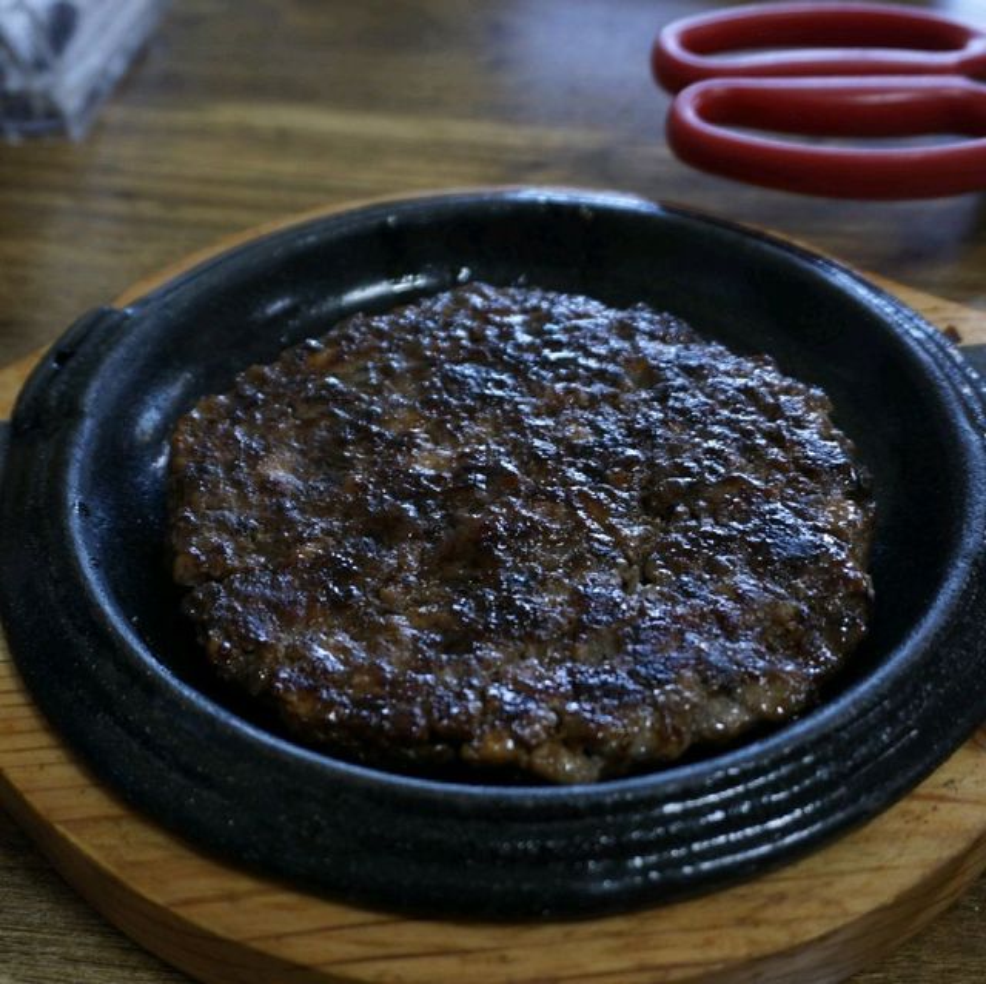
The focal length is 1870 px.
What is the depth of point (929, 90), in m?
0.480
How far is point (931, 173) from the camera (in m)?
0.466
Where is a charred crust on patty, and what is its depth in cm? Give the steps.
Pixel: (521, 536)
Endpoints: (176, 524), (866, 548)
Apparent size = √((866 - 176)² + (548 - 524)²) = 690 px
True size ≈ 14.0 cm
Distance from the camera = focal length × true size / apparent size = 1870 × 14.0 / 690 = 37.9 cm
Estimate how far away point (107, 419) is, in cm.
41.5
